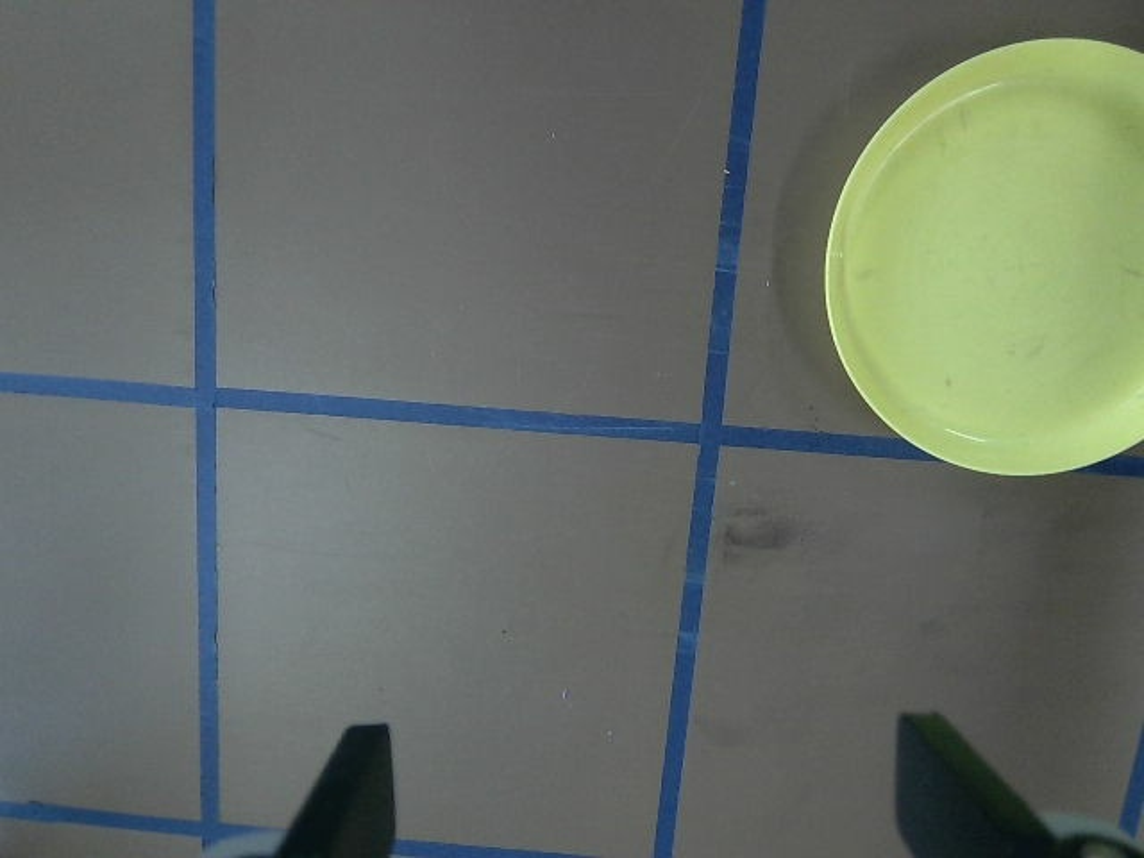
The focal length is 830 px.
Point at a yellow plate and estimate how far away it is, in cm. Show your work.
Location: (987, 245)
Edge pixels: (984, 54), (984, 471)
Size in the image = 471 - 54 = 417 px
True size: about 17.9 cm
Distance = focal length * true size / size in the image = 830 * 17.9 / 417 = 35.6 cm
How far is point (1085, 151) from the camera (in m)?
0.357
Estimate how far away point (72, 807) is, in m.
0.448
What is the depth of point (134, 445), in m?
0.405
